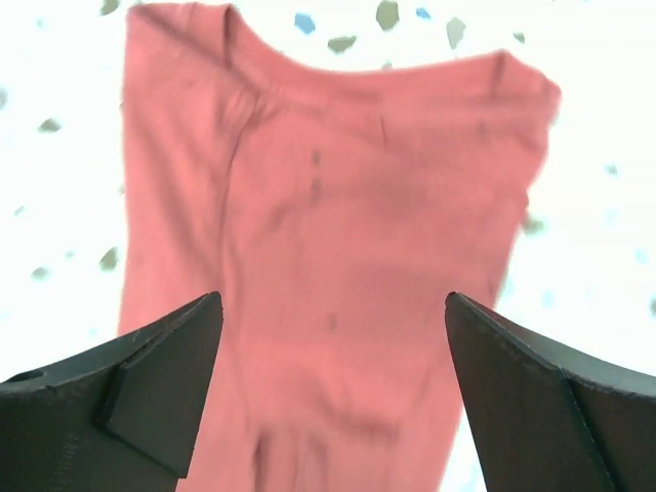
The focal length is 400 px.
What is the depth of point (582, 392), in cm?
6.6
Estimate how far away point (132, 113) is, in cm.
26.4
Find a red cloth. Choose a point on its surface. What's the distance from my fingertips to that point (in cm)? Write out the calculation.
Where the fingertips would meet: at (332, 301), depth ≈ 14.9 cm
Red cloth: at (335, 200), depth ≈ 25.8 cm
Ahead = object depth - fingertip depth = 25.8 - 14.9 = 10.9 cm
Right of the fingertips ≈ 0.1 cm
Down from the fingertips ≈ -5.1 cm
Straight-line distance = sqrt(ahead^2 + right^2 + down^2) = sqrt(10.9^2 + 0.1^2 + (-5.1)^2) = 12.0 cm
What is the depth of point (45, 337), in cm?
30.9
